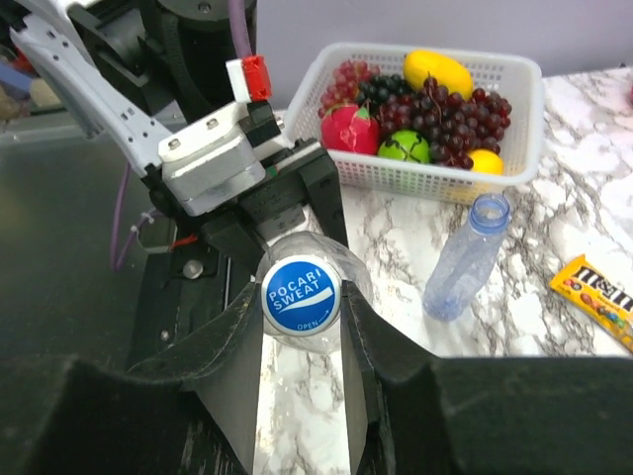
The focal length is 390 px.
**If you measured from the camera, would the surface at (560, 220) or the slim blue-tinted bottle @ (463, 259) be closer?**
slim blue-tinted bottle @ (463, 259)

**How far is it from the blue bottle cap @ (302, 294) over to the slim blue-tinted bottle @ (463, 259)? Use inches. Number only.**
11.2

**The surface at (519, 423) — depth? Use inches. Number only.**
1.2

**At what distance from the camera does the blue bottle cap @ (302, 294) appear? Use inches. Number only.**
5.2

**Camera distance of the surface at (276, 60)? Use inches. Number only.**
27.6

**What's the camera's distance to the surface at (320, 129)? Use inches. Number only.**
23.6

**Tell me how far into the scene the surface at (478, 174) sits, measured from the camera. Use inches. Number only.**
18.9

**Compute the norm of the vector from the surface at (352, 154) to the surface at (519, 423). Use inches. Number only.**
20.1

